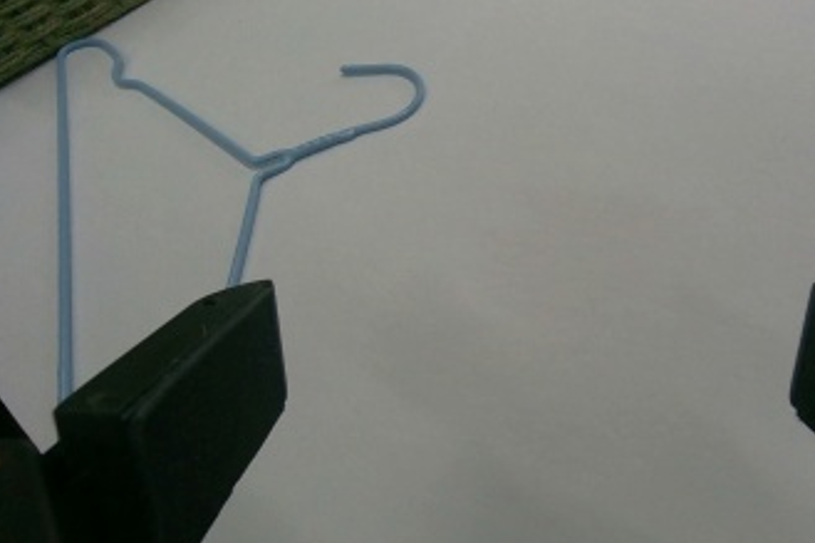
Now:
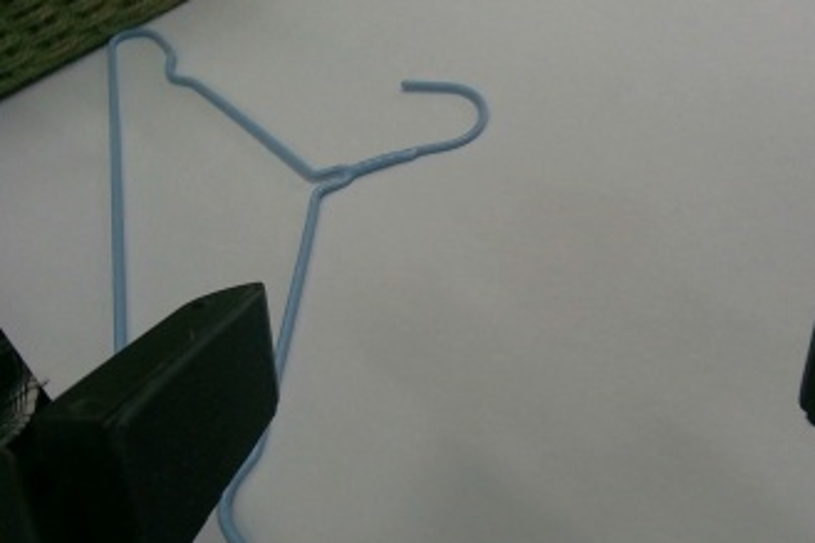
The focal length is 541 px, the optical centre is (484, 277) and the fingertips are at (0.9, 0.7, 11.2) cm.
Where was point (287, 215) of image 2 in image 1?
[229, 203]
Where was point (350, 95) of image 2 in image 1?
[290, 84]
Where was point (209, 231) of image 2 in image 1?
[154, 225]
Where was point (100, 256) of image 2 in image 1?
[47, 258]
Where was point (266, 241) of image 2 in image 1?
[209, 230]
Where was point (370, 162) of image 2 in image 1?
[309, 145]
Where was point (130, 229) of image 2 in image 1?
[76, 229]
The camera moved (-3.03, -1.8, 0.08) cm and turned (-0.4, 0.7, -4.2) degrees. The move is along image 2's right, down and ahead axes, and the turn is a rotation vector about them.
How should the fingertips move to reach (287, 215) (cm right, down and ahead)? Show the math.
Match in image 1: (229, 203)
Lens distortion: small
Without the rotation = (229, 203) rotated by (0.4, -0.7, 4.2) degrees = (227, 180)
Parallax in x = 227 − 287 = -60 px
Pixels from centre = 227 − 484 = -257 px
Depth = (focal length × move right − pixels from centre × move ahead) / parallax = (541 × (-3.03) − (-257) × 0.08) / (-60) = (-1639.23 − (-20.56)) / (-60) = -1618.67 / (-60) = 27.0 cm
Right of the camera = (x − centre x) × depth / focal length = (287 − 484) × 27.0 / 541 = -9.8 cm
Down from the camera = (y − centre y) × depth / focal length = (215 − 277) × 27.0 / 541 = -3.1 cm
Offset = (right, down, depth) − fingertips = (-9.8, -3.1, 27.0) − (0.9, 0.7, 11.2) = (-10.7, -3.8, 15.8) cm
Between the fingers? no
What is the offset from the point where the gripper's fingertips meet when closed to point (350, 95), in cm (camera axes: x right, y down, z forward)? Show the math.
Match in image 1: (290, 84)
Lens distortion: small
Without the rotation = (290, 84) rotated by (0.4, -0.7, 4.2) degrees = (297, 65)
Parallax in x = 297 − 350 = -53 px
Pixels from centre = 297 − 484 = -187 px
Depth = (focal length × move right − pixels from centre × move ahead) / parallax = (541 × (-3.03) − (-187) × 0.08) / (-53) = (-1639.23 − (-14.96)) / (-53) = -1624.27 / (-53) = 30.6 cm
Right of the camera = (x − centre x) × depth / focal length = (350 − 484) × 30.6 / 541 = -7.6 cm
Down from the camera = (y − centre y) × depth / focal length = (95 − 277) × 30.6 / 541 = -10.3 cm
Offset = (right, down, depth) − fingertips = (-7.6, -10.3, 30.6) − (0.9, 0.7, 11.2) = (-8.5, -11.0, 19.4) cm
Between the fingers? no
